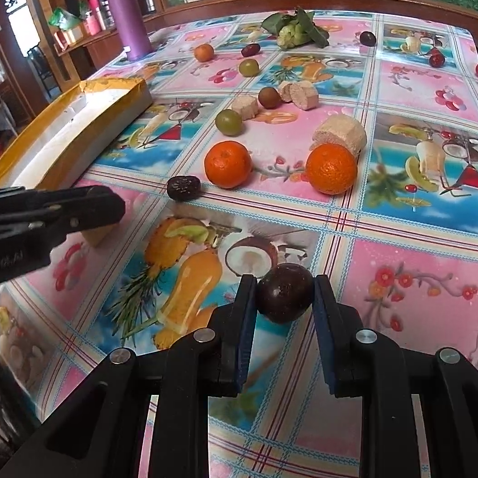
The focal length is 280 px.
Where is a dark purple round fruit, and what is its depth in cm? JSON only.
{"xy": [284, 293], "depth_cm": 10.6}
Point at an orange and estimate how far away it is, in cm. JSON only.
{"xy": [329, 164], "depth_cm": 17.4}
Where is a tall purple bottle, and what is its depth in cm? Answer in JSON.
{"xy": [133, 14], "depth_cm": 42.5}
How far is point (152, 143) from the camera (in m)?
0.263
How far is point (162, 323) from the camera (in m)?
0.146
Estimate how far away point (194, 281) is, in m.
0.163
